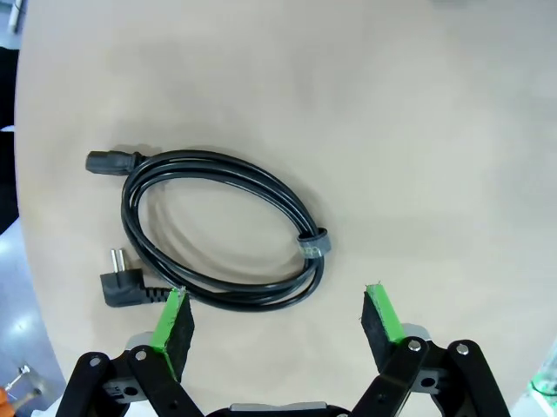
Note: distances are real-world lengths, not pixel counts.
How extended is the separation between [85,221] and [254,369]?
20.1 cm

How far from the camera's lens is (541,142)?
0.186 m

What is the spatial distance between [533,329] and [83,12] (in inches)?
20.40

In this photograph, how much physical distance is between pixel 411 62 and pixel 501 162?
4.02 inches

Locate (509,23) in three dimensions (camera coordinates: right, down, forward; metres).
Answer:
(0.180, -0.148, 0.163)

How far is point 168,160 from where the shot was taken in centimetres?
20.4

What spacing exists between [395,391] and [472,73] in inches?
8.36

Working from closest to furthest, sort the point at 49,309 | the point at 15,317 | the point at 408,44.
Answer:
the point at 408,44 → the point at 49,309 → the point at 15,317

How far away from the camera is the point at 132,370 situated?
3.34 inches

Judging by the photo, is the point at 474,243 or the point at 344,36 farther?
the point at 474,243

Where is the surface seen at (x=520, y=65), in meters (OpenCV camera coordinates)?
(0.187, -0.115, 0.171)

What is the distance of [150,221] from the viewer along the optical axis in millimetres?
233

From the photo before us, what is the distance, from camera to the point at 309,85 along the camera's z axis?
0.643 feet

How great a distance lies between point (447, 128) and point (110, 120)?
25.0 cm

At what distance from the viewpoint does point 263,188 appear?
0.207 meters

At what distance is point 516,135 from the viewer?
0.188 meters

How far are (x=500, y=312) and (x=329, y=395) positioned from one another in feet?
0.595

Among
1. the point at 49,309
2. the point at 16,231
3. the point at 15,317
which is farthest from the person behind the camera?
the point at 15,317

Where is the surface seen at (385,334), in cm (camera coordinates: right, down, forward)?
(4.0, 4.4, 10.6)

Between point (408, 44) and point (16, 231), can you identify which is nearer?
point (408, 44)

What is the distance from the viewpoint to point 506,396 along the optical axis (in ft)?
0.861

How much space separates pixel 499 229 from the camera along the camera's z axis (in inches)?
8.23

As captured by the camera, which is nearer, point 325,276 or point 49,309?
point 325,276
